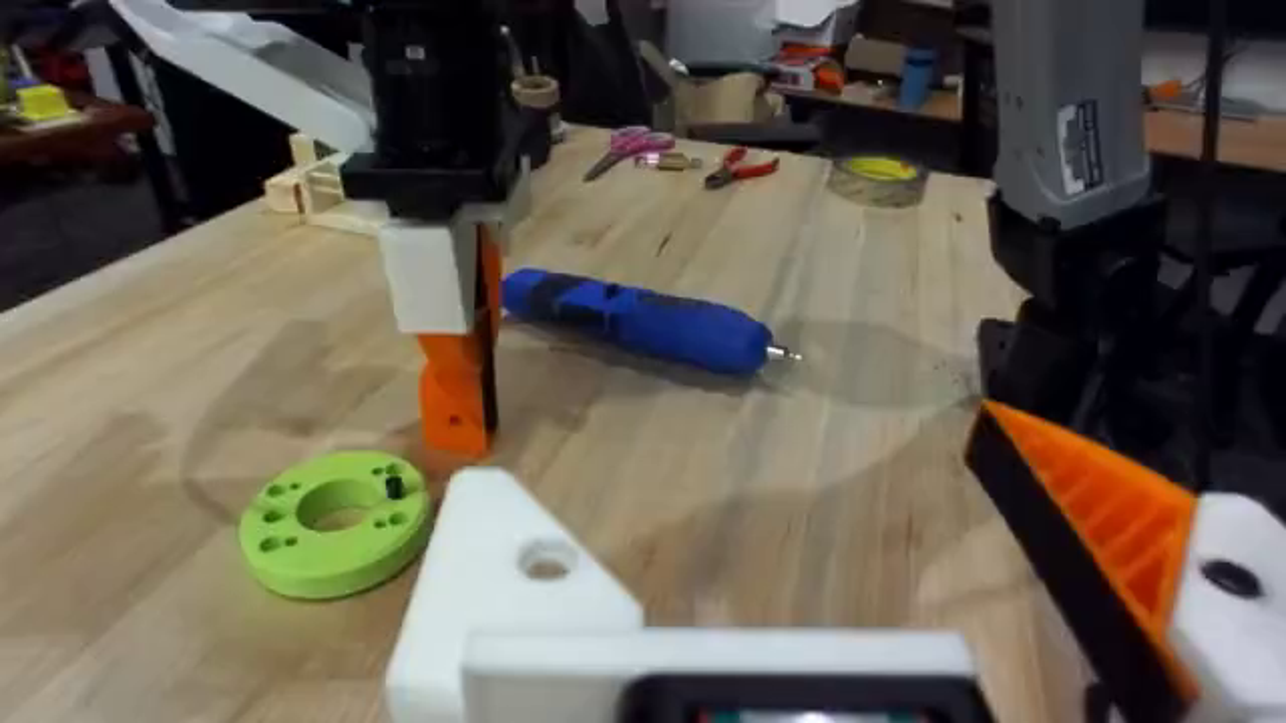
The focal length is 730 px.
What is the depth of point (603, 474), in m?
0.419
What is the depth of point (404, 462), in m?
0.390
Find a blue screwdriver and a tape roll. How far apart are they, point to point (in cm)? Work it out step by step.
Blue screwdriver: pixel (694, 332), depth: about 48.7 cm
Tape roll: pixel (881, 181), depth: about 79.1 cm
Offset across the image: about 28.7 cm
Depth offset = 79.1 - 48.7 = 30.4 cm
Distance = sqrt(offset across the image^2 + depth offset^2) = sqrt(28.7^2 + 30.4^2) = 41.8 cm
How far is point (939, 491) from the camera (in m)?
0.418
